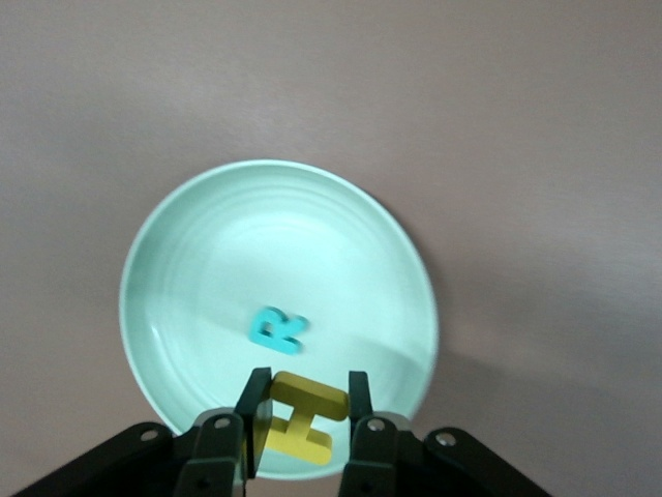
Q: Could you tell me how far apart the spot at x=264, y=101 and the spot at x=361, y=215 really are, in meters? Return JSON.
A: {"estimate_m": 0.097}
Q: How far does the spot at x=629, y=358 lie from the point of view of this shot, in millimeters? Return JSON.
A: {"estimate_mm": 237}
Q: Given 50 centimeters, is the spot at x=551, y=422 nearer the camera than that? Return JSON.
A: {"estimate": true}
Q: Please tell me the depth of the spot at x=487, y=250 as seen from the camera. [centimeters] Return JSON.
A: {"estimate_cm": 24.2}
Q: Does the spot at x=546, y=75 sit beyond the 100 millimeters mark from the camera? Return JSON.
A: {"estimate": true}
